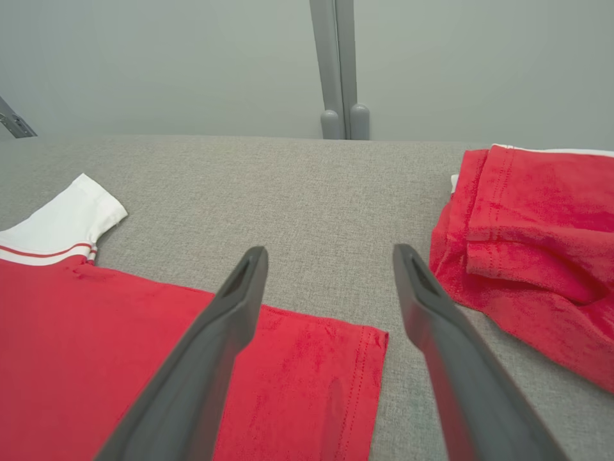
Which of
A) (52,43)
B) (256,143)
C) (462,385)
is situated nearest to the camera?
(462,385)

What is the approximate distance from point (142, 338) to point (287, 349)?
10.8 cm

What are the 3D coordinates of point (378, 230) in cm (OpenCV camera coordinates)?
(6.1, 0.0, 26.6)

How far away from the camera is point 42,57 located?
0.72 metres

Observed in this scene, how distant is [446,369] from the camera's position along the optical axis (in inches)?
2.56

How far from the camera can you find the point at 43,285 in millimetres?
281

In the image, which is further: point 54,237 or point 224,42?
point 224,42

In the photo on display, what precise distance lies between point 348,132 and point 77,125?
0.75 meters

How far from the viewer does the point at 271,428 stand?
0.605 feet

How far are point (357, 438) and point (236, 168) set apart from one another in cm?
28.2

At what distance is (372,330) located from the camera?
0.671 ft

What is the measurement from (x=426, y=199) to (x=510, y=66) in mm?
402

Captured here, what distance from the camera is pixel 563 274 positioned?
6.81 inches

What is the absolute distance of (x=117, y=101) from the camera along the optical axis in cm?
76.6

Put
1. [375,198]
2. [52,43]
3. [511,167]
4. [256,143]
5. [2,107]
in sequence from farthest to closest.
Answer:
[2,107]
[52,43]
[256,143]
[375,198]
[511,167]

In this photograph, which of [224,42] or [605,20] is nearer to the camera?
[605,20]

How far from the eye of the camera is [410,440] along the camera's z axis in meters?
0.17

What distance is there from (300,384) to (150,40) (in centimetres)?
70.7

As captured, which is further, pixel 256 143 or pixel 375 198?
pixel 256 143

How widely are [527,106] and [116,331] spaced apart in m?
0.69

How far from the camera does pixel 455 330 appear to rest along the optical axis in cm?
7.1

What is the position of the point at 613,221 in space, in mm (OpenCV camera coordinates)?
(193, -6, 185)

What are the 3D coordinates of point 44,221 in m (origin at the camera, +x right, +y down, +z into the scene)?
(-0.281, -0.010, 0.339)
